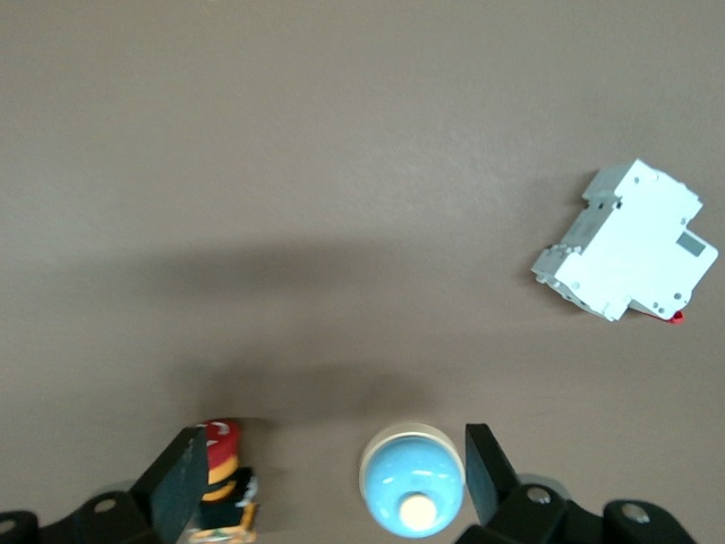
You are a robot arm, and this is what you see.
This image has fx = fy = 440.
right of the claw: the white breaker? True or false? true
Homework: given the wrist camera view, must the robot's hand move up or down to point directly at the white breaker? Tell me briefly. Move the hand up.
